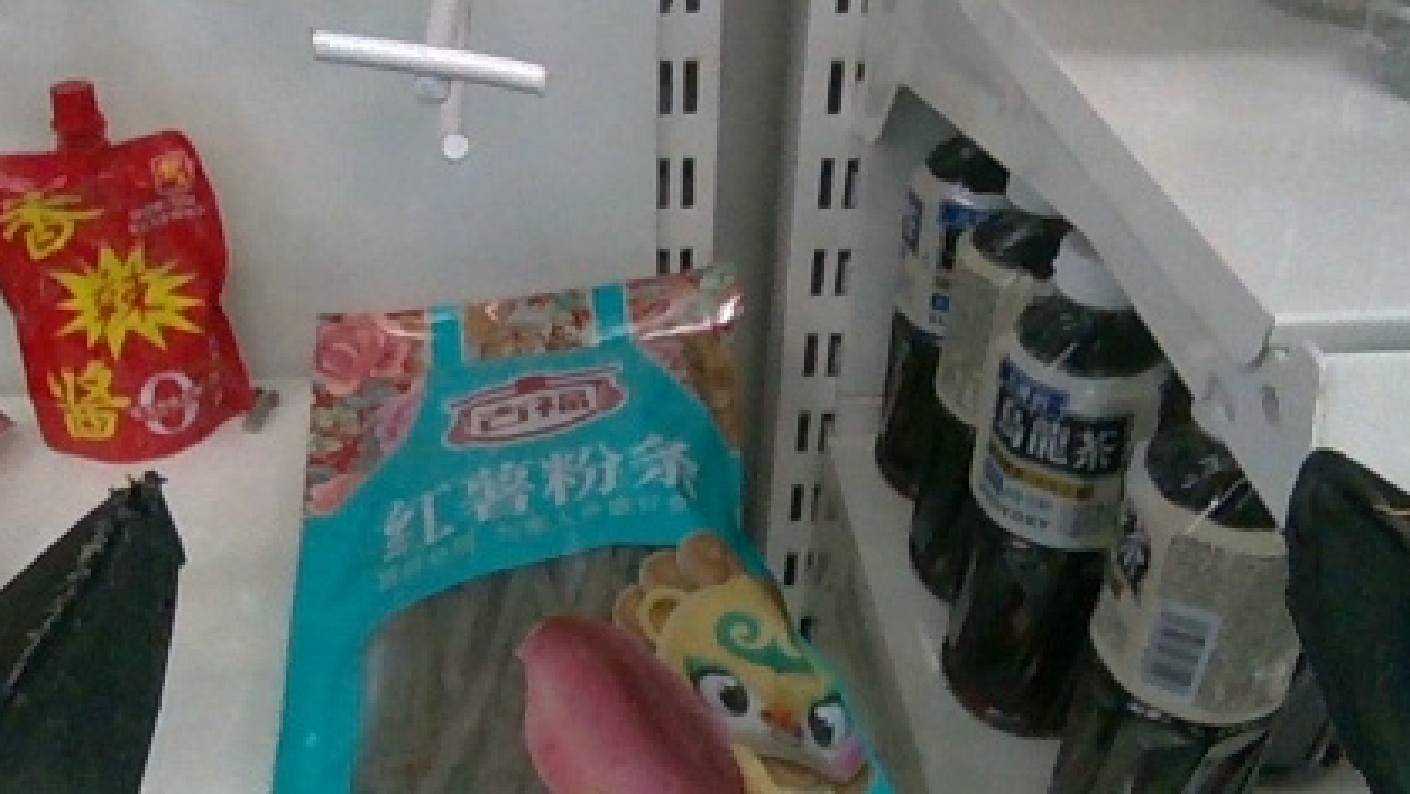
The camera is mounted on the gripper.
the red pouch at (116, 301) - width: 9.4 cm
